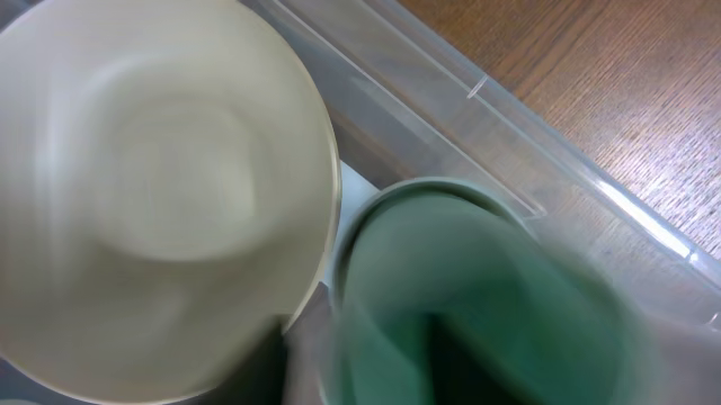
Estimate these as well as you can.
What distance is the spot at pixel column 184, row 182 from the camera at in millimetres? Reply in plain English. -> It's 218 mm away.
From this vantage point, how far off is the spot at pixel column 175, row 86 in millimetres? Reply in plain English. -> Estimated at 212 mm.
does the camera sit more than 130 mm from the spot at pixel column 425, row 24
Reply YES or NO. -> YES
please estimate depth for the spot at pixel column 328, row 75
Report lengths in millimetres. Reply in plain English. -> Looks like 247 mm.
